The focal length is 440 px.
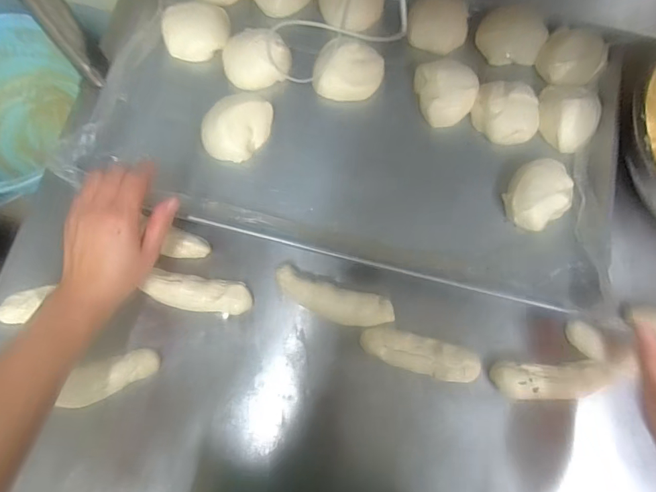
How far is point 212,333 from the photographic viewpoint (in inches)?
19.46

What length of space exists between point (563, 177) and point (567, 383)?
0.236m

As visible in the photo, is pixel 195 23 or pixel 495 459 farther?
pixel 195 23

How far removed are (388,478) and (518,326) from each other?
8.63 inches

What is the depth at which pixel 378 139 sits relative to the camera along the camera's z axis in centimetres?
55.0

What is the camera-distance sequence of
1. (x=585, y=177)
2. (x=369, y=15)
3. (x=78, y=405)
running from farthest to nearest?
(x=369, y=15), (x=585, y=177), (x=78, y=405)

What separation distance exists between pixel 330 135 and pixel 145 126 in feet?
0.737

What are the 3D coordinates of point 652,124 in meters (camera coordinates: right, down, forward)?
(0.411, -0.154, 0.555)

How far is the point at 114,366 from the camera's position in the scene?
0.460 m

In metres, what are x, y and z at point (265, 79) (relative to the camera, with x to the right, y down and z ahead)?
(-0.080, -0.212, 0.559)

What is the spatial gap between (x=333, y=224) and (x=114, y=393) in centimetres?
29.9

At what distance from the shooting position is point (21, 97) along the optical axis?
94.9 centimetres

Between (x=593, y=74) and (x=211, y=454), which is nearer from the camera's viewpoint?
(x=211, y=454)

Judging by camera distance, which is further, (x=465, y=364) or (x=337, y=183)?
(x=337, y=183)

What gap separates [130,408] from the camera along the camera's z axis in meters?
0.467

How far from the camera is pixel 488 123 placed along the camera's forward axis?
54.8 centimetres

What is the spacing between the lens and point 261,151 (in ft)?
1.795

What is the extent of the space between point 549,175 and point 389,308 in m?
0.245

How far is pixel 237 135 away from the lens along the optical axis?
517mm

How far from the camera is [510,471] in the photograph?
0.480 m

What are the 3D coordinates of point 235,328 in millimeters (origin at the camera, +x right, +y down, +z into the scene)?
(-105, 94, 495)

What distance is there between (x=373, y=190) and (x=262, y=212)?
0.138 metres

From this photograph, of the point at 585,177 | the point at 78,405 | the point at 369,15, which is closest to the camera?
the point at 78,405
